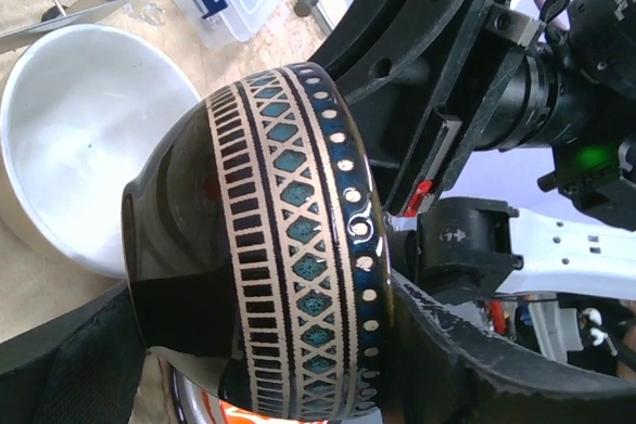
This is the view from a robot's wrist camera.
So if I just push forward from here, do I pass within 4 cm of the white bowl seen at x=94, y=93? Return a boolean.
False
Robot, how far are your fingertips from the dark patterned bowl seen at x=255, y=247?
Around 6.1 cm
Still short of the white bowl seen at x=94, y=93 after the jaws advance 5 cm straight ahead? Return a boolean.
True
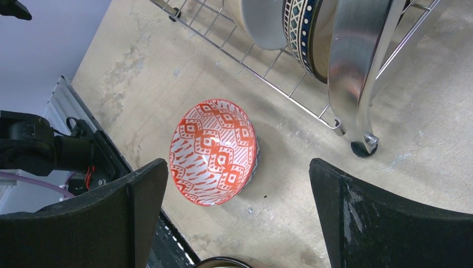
Robot, how far are your fingertips from the orange diamond-patterned bowl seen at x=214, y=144?
Around 16.8 cm
